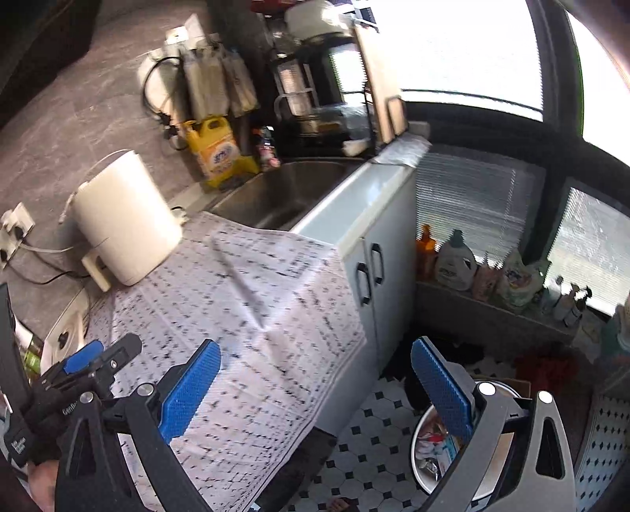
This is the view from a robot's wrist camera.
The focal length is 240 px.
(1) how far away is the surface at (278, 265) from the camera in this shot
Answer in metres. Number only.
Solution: 0.353
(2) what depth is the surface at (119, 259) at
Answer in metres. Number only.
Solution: 0.395
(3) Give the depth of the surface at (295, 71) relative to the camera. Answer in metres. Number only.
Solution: 0.625
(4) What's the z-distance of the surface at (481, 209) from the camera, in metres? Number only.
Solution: 0.671
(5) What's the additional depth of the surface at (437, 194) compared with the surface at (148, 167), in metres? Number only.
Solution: 0.199
